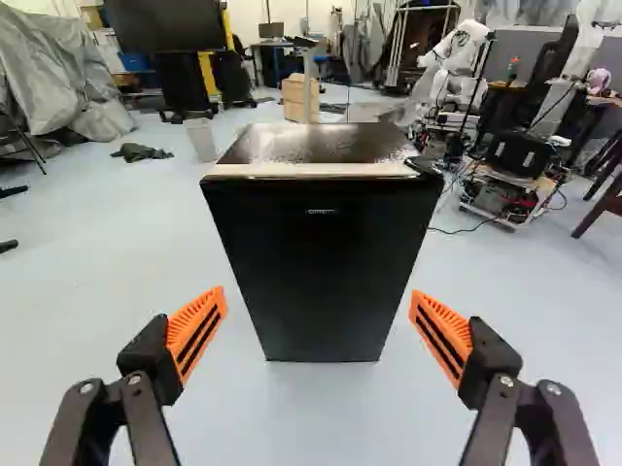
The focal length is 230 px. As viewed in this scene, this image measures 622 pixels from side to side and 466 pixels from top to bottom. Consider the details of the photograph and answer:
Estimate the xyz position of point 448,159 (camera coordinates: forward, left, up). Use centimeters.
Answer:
(217.2, -119.9, 78.0)

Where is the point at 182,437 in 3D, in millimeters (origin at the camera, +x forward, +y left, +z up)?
(790, 481, -677)

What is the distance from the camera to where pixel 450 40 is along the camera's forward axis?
75.26 inches

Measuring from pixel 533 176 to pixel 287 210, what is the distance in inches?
63.03

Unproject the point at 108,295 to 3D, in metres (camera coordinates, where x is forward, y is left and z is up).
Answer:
(1.244, 1.157, -0.289)

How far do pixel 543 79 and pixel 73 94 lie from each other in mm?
5008

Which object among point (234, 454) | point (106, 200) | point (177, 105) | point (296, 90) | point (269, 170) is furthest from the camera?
point (177, 105)

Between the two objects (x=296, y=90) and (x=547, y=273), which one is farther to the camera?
(x=296, y=90)

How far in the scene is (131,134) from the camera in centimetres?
357.0

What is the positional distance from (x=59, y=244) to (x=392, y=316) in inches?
87.58

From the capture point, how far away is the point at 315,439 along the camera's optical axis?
31.12 inches

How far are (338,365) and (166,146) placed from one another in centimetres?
353.3

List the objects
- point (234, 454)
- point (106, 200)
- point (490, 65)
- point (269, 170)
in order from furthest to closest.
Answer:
point (490, 65), point (106, 200), point (234, 454), point (269, 170)

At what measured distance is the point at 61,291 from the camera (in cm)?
125.7

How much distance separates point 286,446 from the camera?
0.775 m

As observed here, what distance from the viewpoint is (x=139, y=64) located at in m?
4.120

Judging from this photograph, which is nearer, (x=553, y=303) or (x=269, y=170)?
(x=269, y=170)

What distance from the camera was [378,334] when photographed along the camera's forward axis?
822 millimetres

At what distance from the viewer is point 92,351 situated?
1.010 metres

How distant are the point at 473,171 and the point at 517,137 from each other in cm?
31.3

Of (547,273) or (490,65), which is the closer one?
(547,273)

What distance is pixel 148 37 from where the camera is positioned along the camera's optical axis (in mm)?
3091

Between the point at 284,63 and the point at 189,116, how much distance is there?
3.774m
